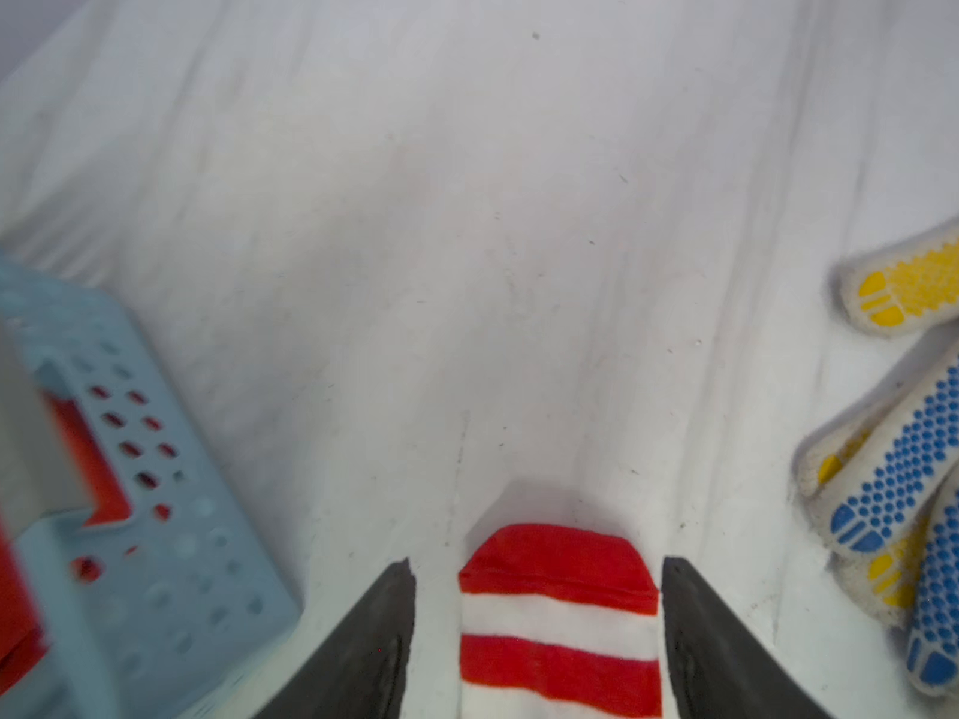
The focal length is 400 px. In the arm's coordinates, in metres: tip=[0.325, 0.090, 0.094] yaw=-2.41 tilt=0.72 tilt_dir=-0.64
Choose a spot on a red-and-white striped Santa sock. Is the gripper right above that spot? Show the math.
Red-and-white striped Santa sock: pixel (559, 590)
Where the gripper would land: (565, 530)
Gap right in the picture: about -0.002 m
Gap up in the picture: about -0.019 m
Picture right, in the arm's axes = (cos(yaw), sin(yaw)) = (cos(-2.41), sin(-2.41)) = (-0.744, -0.668)
Picture up, in the arm's axes = (-sin(yaw), cos(yaw)) = (0.668, -0.744)
Move = gap right * picture right + gap up * picture up = -0.002 * (-0.744, -0.668) + (-0.019) * (0.668, -0.744) = (-0.011, 0.015) m
Goal = tip + move = (0.325, 0.090) + (-0.011, 0.015) = (0.314, 0.105) m
Length of the move = sqrt((-0.011)^2 + 0.015^2) = 0.019 m
Lined up (within 0.02 m)? 0.019 < 0.02, so yes
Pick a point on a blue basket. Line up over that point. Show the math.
Blue basket: pixel (187, 603)
Where the gripper would land: (565, 530)
Gap right in the picture: about -0.119 m
Gap up in the picture: about -0.018 m
Picture right, in the arm's axes = (cos(yaw), sin(yaw)) = (cos(-2.41), sin(-2.41)) = (-0.744, -0.668)
Picture up, in the arm's axes = (-sin(yaw), cos(yaw)) = (0.668, -0.744)
Move = gap right * picture right + gap up * picture up = -0.119 * (-0.744, -0.668) + (-0.018) * (0.668, -0.744) = (0.077, 0.093) m
Goal = tip + move = (0.325, 0.090) + (0.077, 0.093) = (0.402, 0.183) m
Length of the move = sqrt(0.077^2 + 0.093^2) = 0.121 m
Lined up before moving (within 0.02 m)? 0.121 >= 0.02, so no
